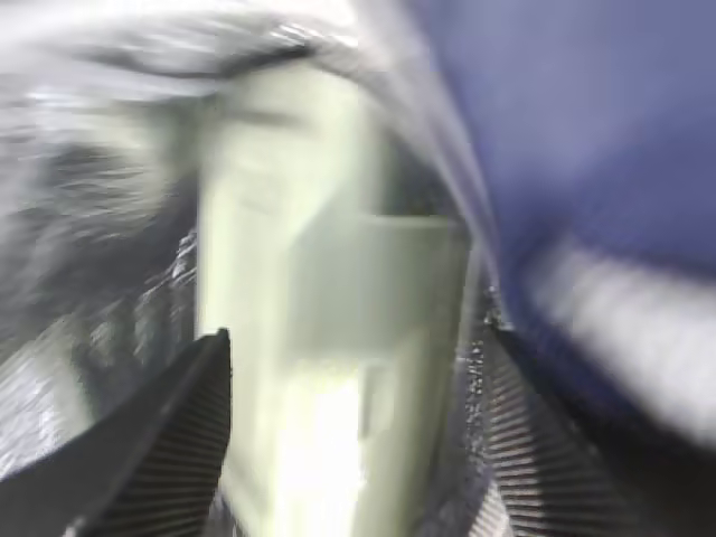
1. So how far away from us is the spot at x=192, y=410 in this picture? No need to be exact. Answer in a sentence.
The depth of the spot at x=192, y=410 is 4 in.
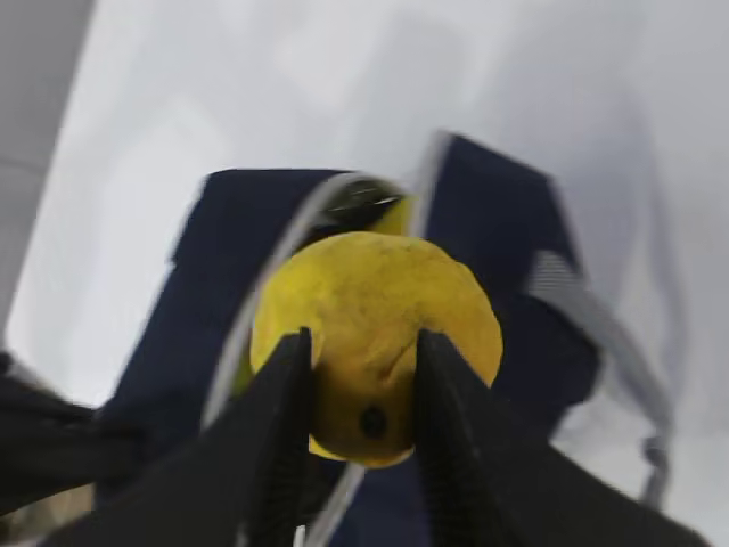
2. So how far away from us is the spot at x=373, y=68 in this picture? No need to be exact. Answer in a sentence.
The depth of the spot at x=373, y=68 is 18 in.
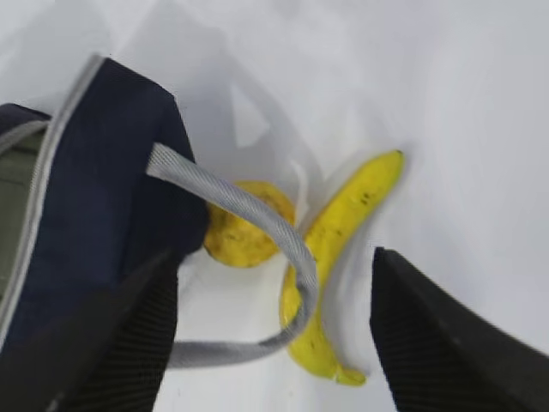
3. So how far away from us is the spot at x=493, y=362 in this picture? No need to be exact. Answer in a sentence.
The depth of the spot at x=493, y=362 is 3 in.
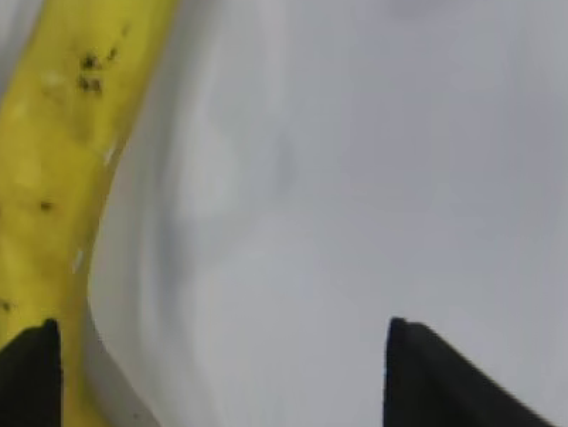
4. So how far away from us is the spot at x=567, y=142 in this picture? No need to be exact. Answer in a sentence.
The depth of the spot at x=567, y=142 is 9 in.
